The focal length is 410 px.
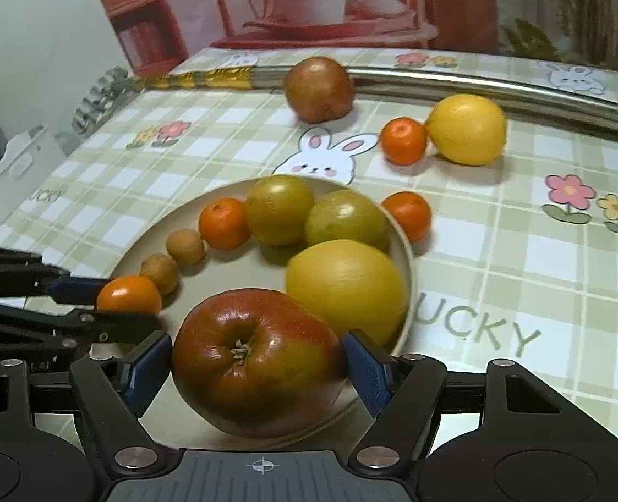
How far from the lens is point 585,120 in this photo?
29.4cm

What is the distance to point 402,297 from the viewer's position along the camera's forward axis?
0.634 ft

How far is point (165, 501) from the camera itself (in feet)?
0.149

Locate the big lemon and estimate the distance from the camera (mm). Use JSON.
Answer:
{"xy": [346, 288], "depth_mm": 184}

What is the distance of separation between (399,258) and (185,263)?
0.467 feet

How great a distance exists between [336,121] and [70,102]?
51.34 inches

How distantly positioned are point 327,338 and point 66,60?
1487 millimetres

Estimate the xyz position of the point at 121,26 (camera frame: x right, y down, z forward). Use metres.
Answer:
(-0.432, -0.540, 0.801)

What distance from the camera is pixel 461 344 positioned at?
0.208 m

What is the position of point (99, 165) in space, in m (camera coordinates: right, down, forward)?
(-0.247, -0.102, 0.438)

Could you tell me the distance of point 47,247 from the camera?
34.9 centimetres

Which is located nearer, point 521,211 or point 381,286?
point 381,286

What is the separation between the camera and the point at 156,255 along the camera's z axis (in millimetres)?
260

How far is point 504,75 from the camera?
39.4 cm

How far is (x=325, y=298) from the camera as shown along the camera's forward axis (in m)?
0.186

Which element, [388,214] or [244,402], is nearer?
[244,402]

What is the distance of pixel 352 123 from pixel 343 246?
21.4 centimetres

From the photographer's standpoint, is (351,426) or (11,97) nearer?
(351,426)

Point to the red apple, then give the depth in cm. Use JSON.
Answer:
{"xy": [258, 360], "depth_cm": 11.7}
